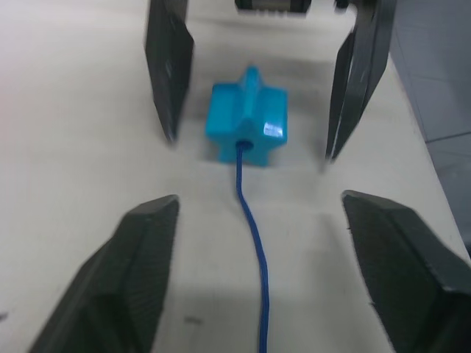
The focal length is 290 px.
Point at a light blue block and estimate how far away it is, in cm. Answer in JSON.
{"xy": [247, 109], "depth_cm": 12.0}
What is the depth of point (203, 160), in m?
0.142
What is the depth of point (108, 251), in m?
0.066
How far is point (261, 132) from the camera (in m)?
0.123
